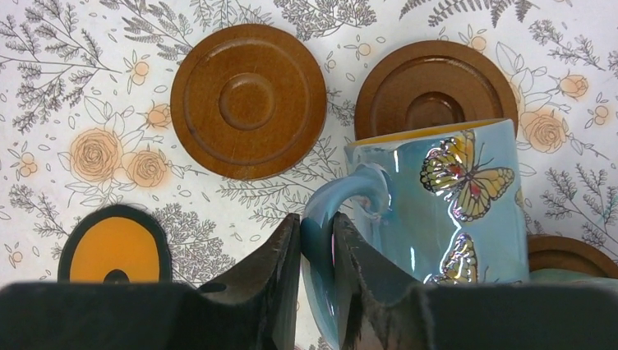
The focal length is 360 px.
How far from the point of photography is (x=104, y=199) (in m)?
0.260

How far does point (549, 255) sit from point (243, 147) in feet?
0.707

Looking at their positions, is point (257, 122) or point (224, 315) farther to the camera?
point (257, 122)

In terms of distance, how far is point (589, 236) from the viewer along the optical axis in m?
0.236

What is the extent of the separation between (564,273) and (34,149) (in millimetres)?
376

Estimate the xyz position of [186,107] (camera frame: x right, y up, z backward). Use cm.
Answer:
(-8.5, 4.7, -25.0)

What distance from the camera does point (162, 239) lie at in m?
0.254

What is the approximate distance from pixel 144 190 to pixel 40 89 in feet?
0.366

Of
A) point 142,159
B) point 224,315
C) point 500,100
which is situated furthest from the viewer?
point 142,159

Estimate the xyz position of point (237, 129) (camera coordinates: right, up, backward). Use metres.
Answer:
(-0.050, 0.032, -0.249)

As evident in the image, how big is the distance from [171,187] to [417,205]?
175 millimetres

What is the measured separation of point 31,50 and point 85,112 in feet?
0.212

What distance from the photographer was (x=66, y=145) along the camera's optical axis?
0.265m

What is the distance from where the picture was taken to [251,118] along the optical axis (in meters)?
0.250

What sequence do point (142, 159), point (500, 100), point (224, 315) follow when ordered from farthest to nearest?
point (142, 159), point (500, 100), point (224, 315)

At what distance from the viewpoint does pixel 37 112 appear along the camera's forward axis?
26.8 cm

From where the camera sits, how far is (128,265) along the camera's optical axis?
0.837 feet

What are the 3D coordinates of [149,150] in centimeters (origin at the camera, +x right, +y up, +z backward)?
(-11.6, 1.8, -26.0)

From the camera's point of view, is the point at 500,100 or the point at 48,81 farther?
the point at 48,81

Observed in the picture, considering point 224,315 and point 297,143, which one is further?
point 297,143

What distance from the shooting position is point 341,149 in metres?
0.251

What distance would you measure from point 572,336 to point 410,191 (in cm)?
14.3

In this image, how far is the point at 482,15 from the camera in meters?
0.251
